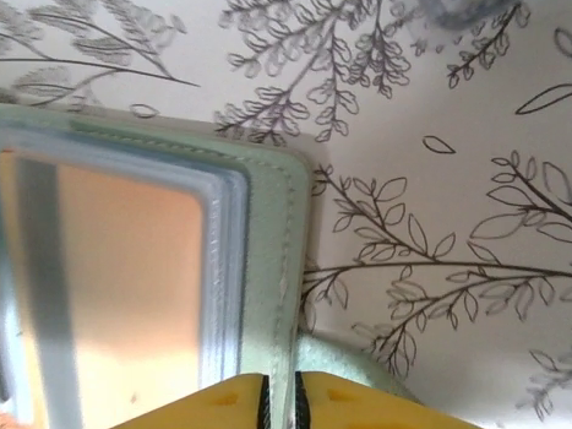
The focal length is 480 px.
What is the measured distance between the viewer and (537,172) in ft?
0.262

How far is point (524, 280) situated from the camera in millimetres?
87

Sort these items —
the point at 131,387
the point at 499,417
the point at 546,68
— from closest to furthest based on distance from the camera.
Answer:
1. the point at 546,68
2. the point at 499,417
3. the point at 131,387

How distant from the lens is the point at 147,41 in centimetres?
9.7

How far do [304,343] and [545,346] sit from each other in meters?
0.048

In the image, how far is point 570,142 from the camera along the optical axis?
7.7cm

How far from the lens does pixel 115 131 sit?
0.105 meters

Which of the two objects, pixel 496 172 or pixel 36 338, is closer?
pixel 496 172

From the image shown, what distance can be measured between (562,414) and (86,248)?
0.346 feet

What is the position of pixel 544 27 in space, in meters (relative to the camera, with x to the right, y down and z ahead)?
(0.039, -0.028, 0.073)

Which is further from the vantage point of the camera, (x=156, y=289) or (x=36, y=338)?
(x=36, y=338)

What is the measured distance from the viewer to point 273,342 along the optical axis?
10.7 centimetres

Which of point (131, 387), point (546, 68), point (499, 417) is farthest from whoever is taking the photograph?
point (131, 387)

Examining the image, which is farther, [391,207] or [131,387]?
[131,387]

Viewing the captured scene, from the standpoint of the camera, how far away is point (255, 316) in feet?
0.343

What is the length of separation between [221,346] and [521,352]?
6.2cm

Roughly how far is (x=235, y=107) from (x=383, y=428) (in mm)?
63

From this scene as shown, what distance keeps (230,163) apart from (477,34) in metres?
0.049

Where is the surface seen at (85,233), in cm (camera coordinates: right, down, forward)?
(-4.6, 0.4, 10.8)

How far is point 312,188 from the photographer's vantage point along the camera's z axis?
0.312 feet

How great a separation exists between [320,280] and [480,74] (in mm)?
50

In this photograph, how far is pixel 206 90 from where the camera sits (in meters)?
0.096

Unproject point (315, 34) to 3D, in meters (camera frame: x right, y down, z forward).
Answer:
(0.005, -0.032, 0.085)
